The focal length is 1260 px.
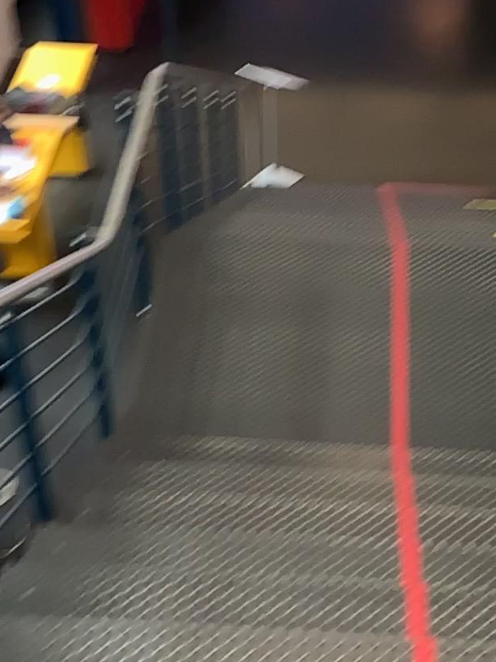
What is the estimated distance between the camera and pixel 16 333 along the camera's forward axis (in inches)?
157

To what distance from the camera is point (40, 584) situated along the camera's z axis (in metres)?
3.55

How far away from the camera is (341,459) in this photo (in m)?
4.71

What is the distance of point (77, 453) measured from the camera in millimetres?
4695

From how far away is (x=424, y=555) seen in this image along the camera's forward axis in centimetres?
383

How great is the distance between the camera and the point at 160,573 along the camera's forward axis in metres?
3.64

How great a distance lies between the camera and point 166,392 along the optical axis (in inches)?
197
